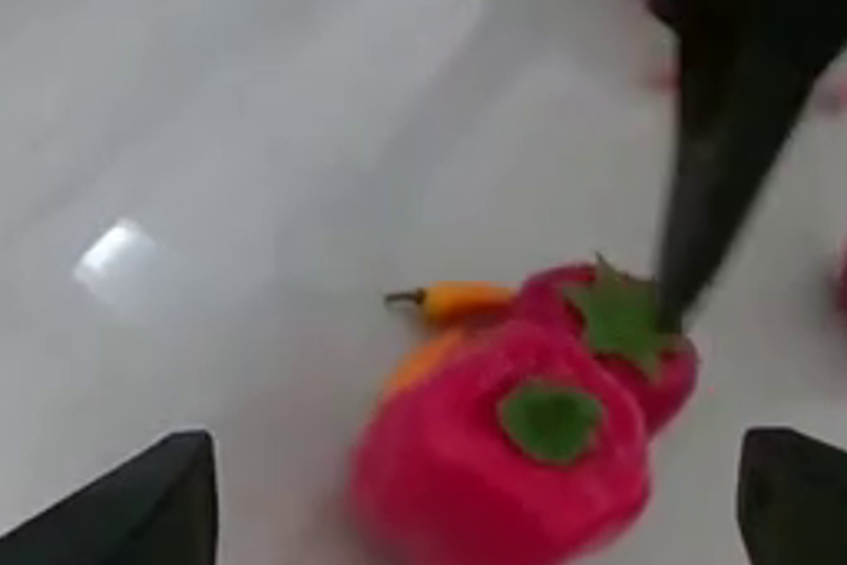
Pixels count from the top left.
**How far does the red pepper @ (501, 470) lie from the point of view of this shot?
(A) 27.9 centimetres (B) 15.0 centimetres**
A

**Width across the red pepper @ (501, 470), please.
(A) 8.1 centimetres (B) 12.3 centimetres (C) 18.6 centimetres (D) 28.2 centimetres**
A

